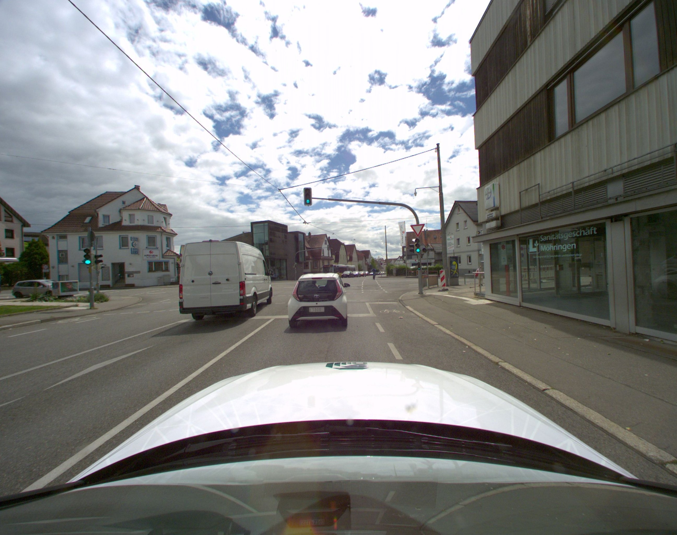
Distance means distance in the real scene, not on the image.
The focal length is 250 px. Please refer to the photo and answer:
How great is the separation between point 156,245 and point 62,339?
33331mm

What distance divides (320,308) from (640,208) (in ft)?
21.3

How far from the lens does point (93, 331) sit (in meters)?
7.74

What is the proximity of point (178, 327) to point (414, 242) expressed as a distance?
7706 centimetres

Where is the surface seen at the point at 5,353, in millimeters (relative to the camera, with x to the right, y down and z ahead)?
(-7667, 1955, 5758)

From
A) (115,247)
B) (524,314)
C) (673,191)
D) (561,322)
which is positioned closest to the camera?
(673,191)

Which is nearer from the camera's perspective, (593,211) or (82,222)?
(593,211)

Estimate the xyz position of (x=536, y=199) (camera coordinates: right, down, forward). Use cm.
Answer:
(547, -186, 718)

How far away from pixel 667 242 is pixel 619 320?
536 cm

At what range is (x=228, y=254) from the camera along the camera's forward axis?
298 inches

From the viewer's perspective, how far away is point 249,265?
340 inches

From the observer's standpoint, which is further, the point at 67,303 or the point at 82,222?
the point at 82,222

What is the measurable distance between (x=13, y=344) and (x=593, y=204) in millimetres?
14466

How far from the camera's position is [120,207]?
34521mm

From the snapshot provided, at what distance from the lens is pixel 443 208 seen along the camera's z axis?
2178 centimetres

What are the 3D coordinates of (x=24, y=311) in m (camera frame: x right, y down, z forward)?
(-14.12, 1.99, 11.21)

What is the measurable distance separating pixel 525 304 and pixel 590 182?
383cm

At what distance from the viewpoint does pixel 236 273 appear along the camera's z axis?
7.58 m

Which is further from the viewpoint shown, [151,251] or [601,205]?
[151,251]

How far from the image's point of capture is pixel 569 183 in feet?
19.5

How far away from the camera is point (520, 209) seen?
26.2ft

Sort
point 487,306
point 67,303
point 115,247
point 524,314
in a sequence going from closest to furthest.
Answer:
point 524,314
point 487,306
point 67,303
point 115,247

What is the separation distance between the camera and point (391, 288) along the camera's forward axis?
20936 millimetres
